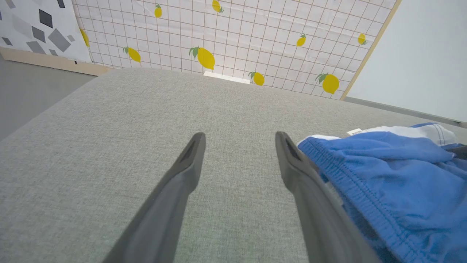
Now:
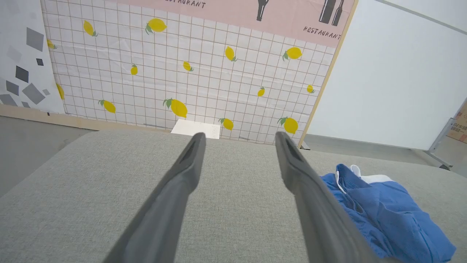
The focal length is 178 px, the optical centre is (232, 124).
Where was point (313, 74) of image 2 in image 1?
[369, 19]
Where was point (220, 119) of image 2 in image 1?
[250, 73]
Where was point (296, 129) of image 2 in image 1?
[336, 88]
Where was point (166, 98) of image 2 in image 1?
[192, 46]
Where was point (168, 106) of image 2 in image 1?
[195, 55]
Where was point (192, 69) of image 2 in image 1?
[222, 10]
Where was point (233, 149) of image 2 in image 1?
[276, 94]
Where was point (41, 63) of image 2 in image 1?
[63, 5]
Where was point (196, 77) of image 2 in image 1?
[227, 21]
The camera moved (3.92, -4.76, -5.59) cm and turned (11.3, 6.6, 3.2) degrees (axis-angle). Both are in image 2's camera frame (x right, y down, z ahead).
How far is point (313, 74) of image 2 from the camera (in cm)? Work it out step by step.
Match in image 1: (369, 19)
Lens distortion: too large to triangulate
Depth ≈ 82.3 cm
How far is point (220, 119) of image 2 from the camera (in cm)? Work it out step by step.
Match in image 1: (250, 73)
Lens distortion: small
Without the rotation = (250, 73) rotated by (-11.3, -6.6, -3.2) degrees = (227, 109)
Parallax in y = 109 - 119 = -10 px
Pixels from centre = 109 - 124 = -15 px
Depth = (focal length × move down - pixels from centre × move ahead) / parallax = (178 × (-4.76) - (-15) × (-5.59)) / (-10) = (-847.28 - 83.85) / (-10) = -931.13 / (-10) = 93.1 cm
